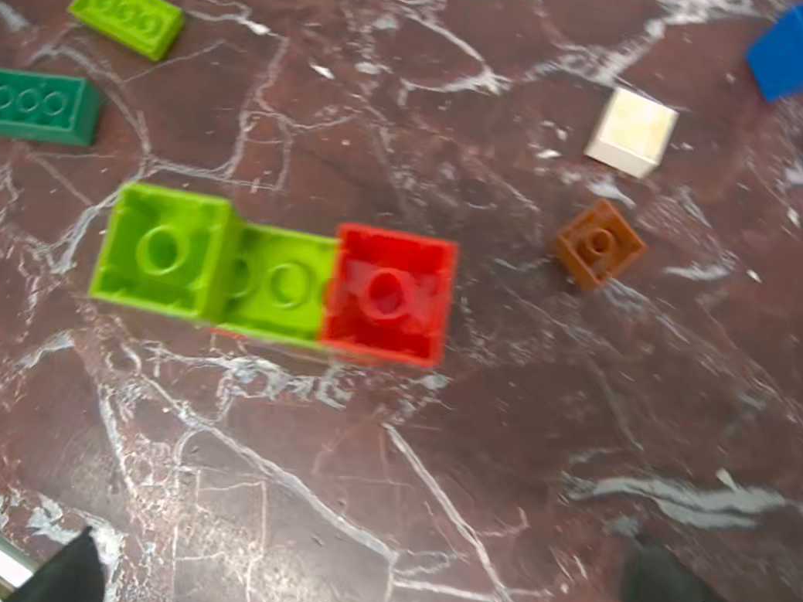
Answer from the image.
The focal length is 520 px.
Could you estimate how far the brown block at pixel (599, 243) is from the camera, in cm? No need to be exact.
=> About 27 cm
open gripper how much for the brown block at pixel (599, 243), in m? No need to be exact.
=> About 0.04 m
